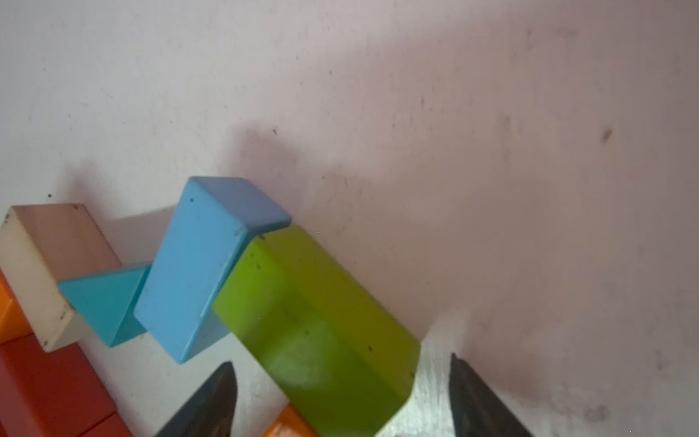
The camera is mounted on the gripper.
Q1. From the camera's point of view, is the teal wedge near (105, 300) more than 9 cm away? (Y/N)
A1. Y

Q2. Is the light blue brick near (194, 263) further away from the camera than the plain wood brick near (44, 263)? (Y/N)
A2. N

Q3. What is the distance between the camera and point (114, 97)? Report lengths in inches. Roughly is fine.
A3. 6 in

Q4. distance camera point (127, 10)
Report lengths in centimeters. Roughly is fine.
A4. 14 cm

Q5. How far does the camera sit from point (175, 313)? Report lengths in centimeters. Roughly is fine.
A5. 11 cm

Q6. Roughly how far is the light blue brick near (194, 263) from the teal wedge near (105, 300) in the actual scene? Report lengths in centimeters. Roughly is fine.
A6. 5 cm

